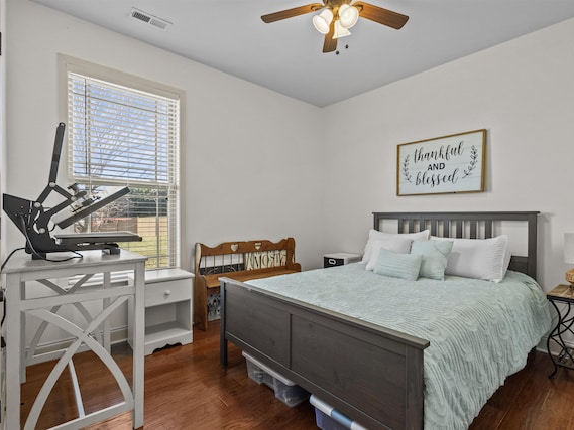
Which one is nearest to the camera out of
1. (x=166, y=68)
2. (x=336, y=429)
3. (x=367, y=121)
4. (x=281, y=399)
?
(x=336, y=429)

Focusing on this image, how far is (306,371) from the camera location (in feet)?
5.77

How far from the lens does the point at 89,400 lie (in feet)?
6.77

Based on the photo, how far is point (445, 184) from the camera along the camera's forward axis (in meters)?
3.32

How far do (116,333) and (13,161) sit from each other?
1.65 metres

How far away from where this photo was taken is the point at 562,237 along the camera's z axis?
8.45 feet

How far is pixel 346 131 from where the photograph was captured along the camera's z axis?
4.43m

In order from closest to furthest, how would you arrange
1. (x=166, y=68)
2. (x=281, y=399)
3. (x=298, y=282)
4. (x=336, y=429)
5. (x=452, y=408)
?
(x=452, y=408) < (x=336, y=429) < (x=281, y=399) < (x=298, y=282) < (x=166, y=68)

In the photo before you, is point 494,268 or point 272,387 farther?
point 494,268

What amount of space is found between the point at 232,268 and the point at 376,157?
2283 millimetres

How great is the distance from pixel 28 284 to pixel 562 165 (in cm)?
447

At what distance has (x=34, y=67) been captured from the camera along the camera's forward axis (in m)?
2.57

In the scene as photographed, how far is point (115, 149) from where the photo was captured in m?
3.00

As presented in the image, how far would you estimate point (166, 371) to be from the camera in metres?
2.43

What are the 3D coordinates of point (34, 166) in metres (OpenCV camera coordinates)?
(-1.99, -0.38, 2.59)

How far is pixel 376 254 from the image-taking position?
3.13 m

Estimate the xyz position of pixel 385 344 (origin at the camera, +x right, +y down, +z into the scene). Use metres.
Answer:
(0.43, 0.56, 1.35)

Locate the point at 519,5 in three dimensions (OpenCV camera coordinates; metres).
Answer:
(1.82, -1.64, 2.38)

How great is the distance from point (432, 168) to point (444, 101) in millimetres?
734

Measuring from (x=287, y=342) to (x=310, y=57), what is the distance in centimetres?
280

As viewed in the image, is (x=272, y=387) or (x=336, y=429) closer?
(x=336, y=429)

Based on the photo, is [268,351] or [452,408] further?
[268,351]

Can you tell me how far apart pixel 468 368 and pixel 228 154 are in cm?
312
